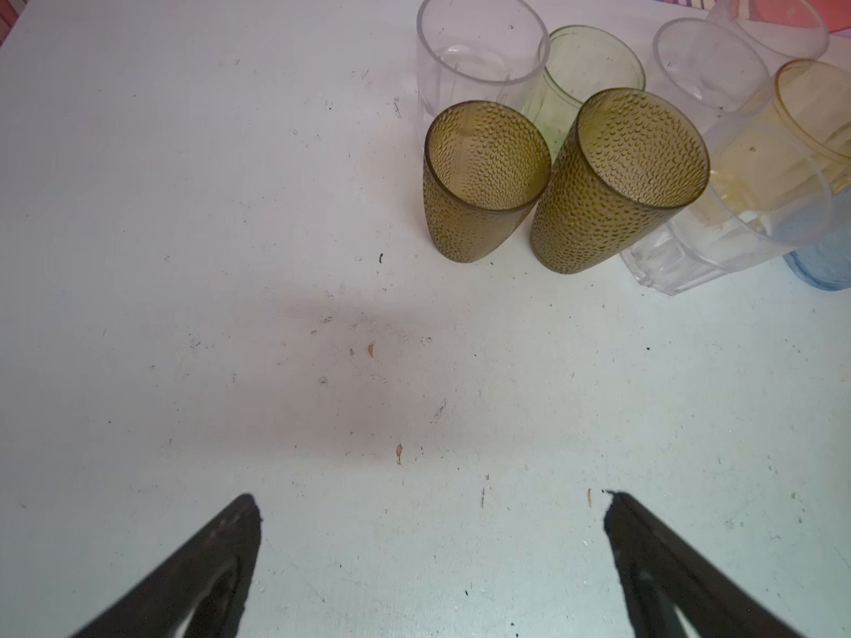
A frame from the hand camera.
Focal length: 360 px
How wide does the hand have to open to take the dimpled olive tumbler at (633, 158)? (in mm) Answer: 67
